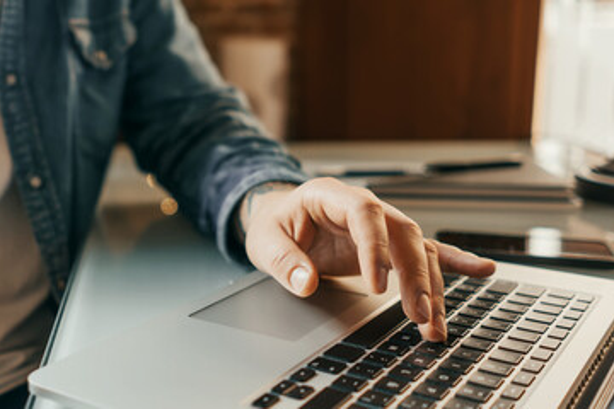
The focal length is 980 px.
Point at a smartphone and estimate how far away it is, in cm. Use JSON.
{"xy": [534, 247], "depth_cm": 76.6}
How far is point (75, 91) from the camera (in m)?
0.900
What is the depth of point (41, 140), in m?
0.863
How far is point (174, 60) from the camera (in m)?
0.955
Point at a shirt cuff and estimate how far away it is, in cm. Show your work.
Location: (234, 203)
Edge pixels: (219, 249), (277, 167)
Size in the image = √((277 - 219)² + (249 - 167)²) = 100 px
Physical size ≈ 8.0 cm
Distance from the camera = focal length × physical size / size in the image = 980 × 8.0 / 100 = 78.4 cm
